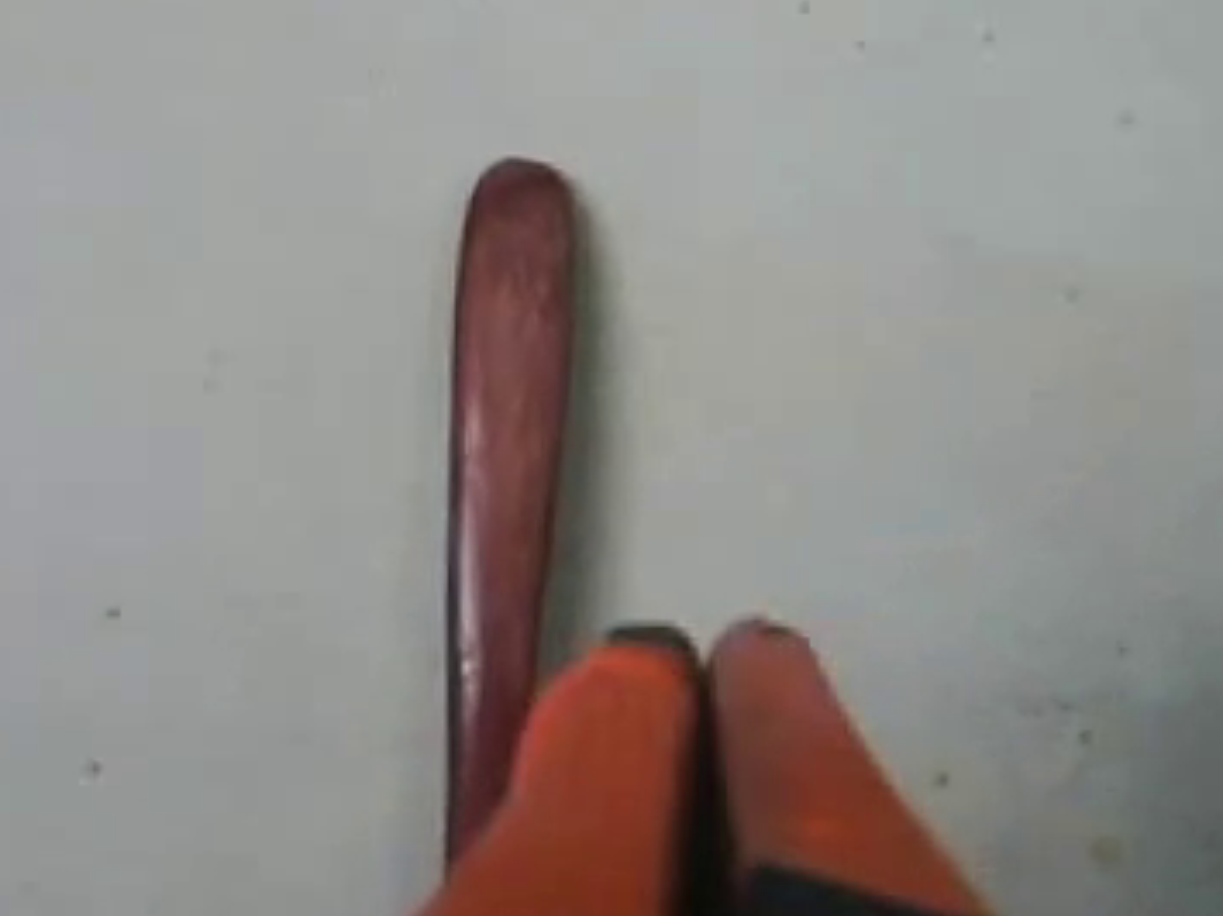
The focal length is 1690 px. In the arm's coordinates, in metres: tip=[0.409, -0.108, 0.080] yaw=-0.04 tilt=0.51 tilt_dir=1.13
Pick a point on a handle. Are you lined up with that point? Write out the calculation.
Handle: pixel (518, 232)
Where the gripper would land: (556, 635)
Gap right in the picture ≈ -0.005 m
Gap up in the picture ≈ 0.049 m
Picture right, in the arm's axes = (cos(yaw), sin(yaw)) = (cos(-0.04), sin(-0.04)) = (0.999, -0.040)
Picture up, in the arm's axes = (-sin(yaw), cos(yaw)) = (0.040, 0.999)
Move = gap right * picture right + gap up * picture up = -0.005 * (0.999, -0.040) + 0.049 * (0.040, 0.999) = (-0.003, 0.049) m
Target = tip + move = (0.409, -0.108) + (-0.003, 0.049) = (0.406, -0.059) m
Distance to move = sqrt((-0.003)^2 + 0.049^2) = 0.049 m
Lined up (within 0.02 m)? 0.049 >= 0.02, so no
